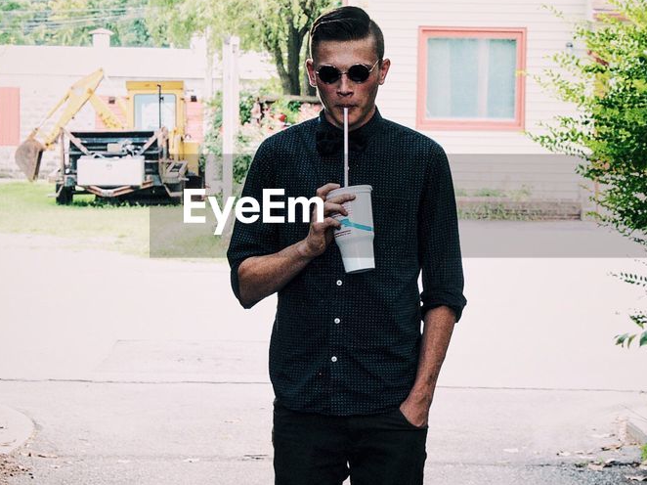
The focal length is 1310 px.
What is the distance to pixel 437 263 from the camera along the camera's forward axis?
359 cm

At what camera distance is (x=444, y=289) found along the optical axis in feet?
11.7

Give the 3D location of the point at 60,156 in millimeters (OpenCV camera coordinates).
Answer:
(-6800, -2211, 33930)

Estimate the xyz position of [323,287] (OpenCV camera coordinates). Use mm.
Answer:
(1, 122, 3527)

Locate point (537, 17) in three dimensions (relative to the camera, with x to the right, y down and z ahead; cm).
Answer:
(396, -418, 2420)

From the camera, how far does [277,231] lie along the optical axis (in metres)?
3.60

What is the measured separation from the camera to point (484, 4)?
2426 centimetres

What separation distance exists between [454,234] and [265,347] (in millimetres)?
8078

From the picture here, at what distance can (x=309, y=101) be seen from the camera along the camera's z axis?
25842 millimetres

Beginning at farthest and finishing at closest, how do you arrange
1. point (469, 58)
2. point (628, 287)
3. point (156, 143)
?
1. point (156, 143)
2. point (469, 58)
3. point (628, 287)

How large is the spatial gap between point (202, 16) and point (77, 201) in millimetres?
5367

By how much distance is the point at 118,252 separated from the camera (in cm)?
1959

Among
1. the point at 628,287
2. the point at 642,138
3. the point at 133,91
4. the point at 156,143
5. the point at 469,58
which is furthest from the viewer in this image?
the point at 133,91

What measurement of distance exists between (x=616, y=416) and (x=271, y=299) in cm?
640

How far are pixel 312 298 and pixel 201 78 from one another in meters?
37.7

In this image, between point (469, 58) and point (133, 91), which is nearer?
point (469, 58)

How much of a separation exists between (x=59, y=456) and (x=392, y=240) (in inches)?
187

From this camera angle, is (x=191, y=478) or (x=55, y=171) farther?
(x=55, y=171)

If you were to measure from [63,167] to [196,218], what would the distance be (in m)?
5.44

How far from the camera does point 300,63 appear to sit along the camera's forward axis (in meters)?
33.5

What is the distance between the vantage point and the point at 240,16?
3144cm

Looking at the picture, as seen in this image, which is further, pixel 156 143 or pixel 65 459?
pixel 156 143

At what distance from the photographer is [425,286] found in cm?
366
